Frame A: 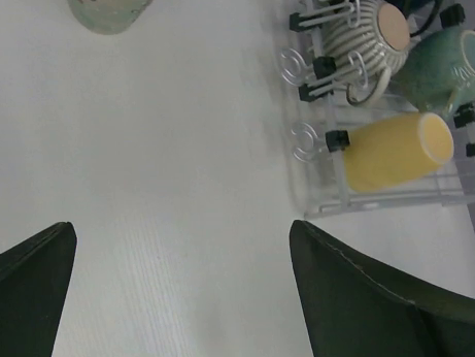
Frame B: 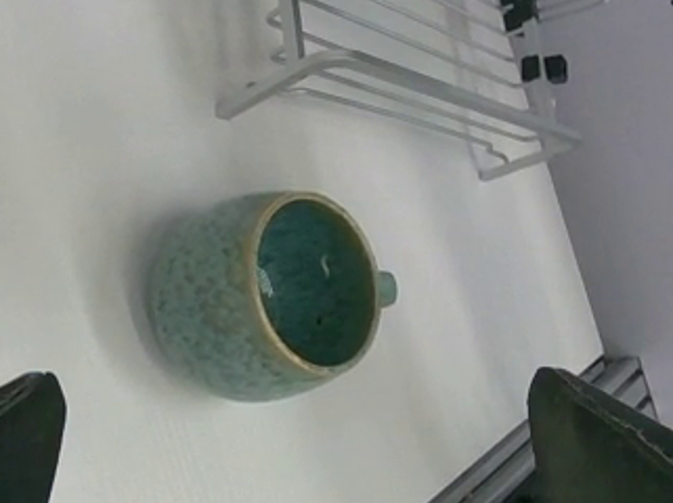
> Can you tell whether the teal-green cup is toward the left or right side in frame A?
Right.
